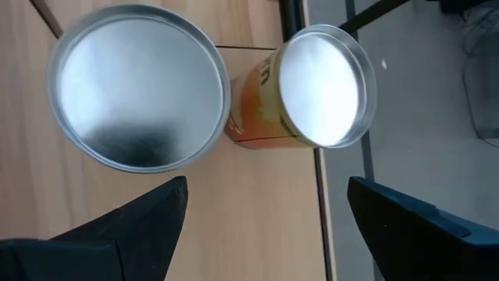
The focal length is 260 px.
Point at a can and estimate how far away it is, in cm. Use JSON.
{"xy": [304, 105], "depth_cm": 13.5}
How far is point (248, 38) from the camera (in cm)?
28.1
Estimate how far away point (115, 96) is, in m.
0.098
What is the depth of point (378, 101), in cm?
154.5
